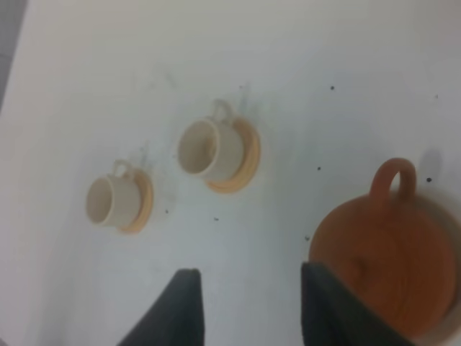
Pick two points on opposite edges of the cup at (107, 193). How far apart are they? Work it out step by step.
Actual size ≈ 5.8 cm
Edges: (88, 193), (140, 193)
Size in the image = 140 - 88 = 52 px
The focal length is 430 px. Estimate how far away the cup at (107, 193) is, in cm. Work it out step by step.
Distance from the camera = focal length * actual size / size in the image = 430 * 5.8 / 52 = 48.0 cm
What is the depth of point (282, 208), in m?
0.372
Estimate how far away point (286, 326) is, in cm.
35.1
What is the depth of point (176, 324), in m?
0.095
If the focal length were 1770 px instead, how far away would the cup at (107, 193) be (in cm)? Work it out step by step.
Distance from the camera = focal length * actual size / size in the image = 1770 * 5.8 / 52 = 197.4 cm
